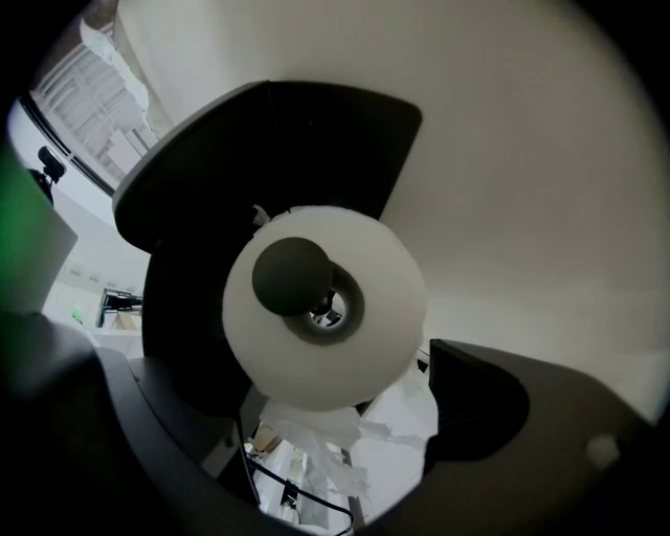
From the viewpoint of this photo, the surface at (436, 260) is 12.4 cm away.
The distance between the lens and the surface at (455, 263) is 11.0 cm.
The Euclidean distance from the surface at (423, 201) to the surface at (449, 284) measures 9.2 cm.
